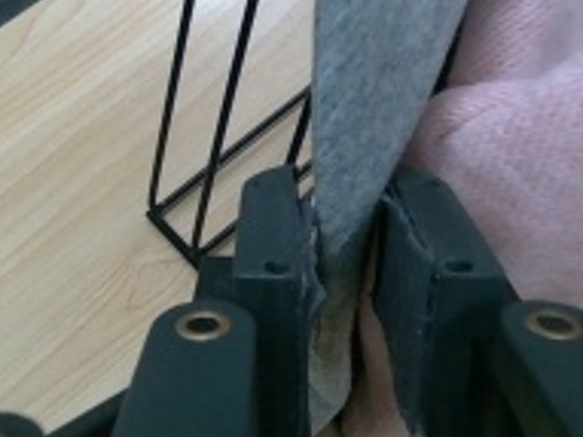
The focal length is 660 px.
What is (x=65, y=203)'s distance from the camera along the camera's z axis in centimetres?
29.5

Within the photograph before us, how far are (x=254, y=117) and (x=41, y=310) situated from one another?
126 millimetres

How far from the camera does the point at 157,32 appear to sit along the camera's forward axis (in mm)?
343

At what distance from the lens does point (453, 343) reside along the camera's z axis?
0.08 meters

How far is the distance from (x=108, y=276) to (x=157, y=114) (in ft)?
0.28

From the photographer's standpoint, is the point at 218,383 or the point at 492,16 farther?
the point at 492,16

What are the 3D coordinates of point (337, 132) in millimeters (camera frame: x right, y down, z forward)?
(6, -11, 82)

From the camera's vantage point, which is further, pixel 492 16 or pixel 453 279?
pixel 492 16

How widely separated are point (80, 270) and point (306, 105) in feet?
0.40

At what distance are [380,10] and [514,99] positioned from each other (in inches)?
1.36

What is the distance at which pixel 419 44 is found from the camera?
0.08 metres

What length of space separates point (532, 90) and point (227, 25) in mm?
263

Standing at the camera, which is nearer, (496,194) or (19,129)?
(496,194)

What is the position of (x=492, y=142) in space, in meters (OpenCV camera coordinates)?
(0.031, -0.012, 0.103)

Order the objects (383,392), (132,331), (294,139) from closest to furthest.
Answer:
(383,392) < (132,331) < (294,139)

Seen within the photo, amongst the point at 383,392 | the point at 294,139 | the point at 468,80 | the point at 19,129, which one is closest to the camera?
the point at 468,80

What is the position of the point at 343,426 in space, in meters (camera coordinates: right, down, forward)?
(0.017, 0.070, 0.228)

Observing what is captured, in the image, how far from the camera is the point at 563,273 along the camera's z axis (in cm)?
10.7

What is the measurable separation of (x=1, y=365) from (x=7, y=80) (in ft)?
0.50

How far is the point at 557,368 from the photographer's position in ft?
0.21

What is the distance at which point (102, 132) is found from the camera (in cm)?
31.2

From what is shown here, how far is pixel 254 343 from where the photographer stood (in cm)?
7.0

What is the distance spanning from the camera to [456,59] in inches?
4.86
